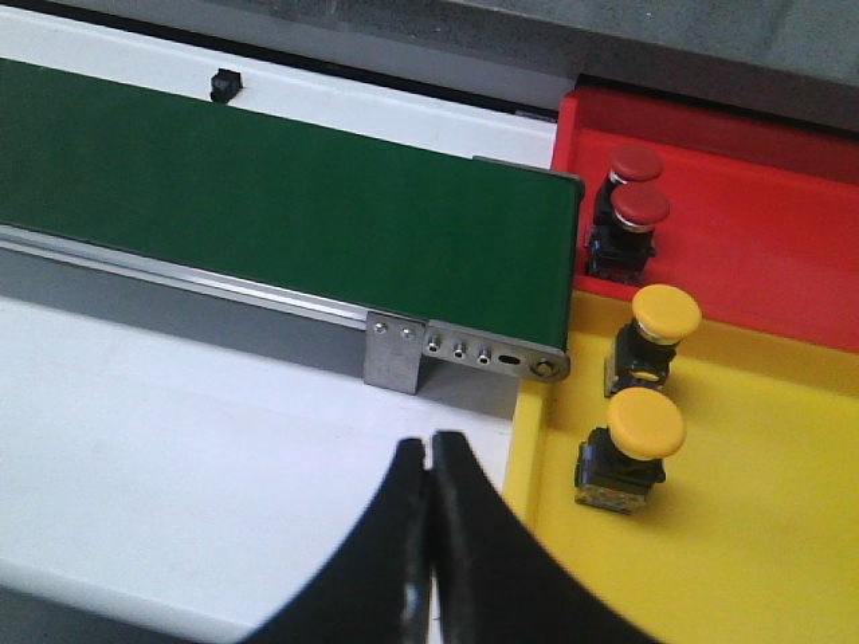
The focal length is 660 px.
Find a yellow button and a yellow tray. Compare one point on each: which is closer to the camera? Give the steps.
Yellow button: at (646, 423), depth ≈ 31.7 cm
Yellow tray: at (741, 549), depth ≈ 35.9 cm
Comparison: 31.7 < 35.9
Answer: yellow button
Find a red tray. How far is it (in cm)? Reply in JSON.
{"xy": [759, 238], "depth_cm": 53.1}
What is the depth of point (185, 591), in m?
0.32
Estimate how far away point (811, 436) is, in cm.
41.1
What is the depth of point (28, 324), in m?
0.42
